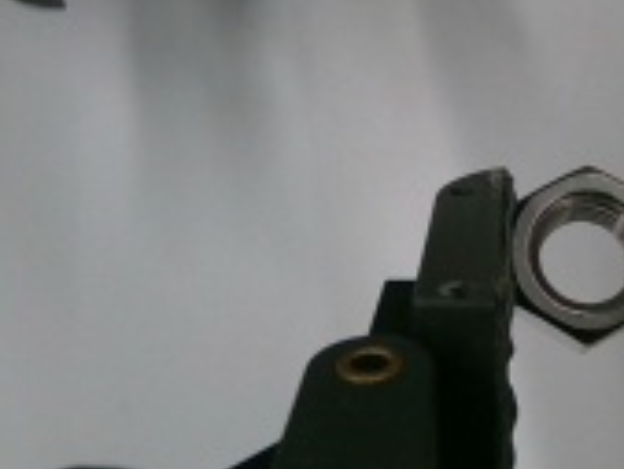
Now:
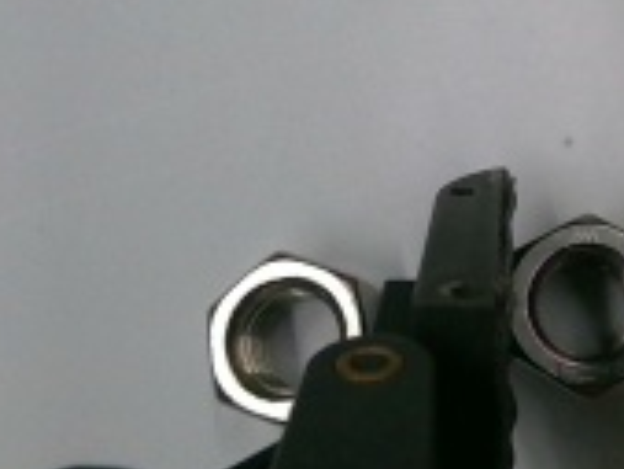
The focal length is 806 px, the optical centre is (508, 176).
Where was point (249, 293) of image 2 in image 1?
out of view
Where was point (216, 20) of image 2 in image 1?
[258, 386]
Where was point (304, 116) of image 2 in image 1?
hidden
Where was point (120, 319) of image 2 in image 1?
out of view
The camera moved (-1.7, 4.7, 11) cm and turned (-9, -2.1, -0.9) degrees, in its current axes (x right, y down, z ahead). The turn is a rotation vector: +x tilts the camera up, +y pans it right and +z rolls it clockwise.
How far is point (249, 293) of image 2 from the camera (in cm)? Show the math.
Same point in image 1: out of view, so can't triangulate
Depth: about 10.8 cm
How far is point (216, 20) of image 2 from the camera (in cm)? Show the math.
Same point in image 1: (258, 386)
Lens distortion: small
Without the rotation = (258, 386) rotated by (9, 2.1, 0.9) degrees = (294, 250)
Disparity in y = 250 - 20 = 230 px
Pixels from centre = 250 - 176 = 74 px
Depth = (focal length * move down - pixels from centre * move ahead) / disparity = (806 * 4.7 - 74 * 11) / 230 = (3788.2 - 814) / 230 = 2974.2 / 230 = 12.9 cm
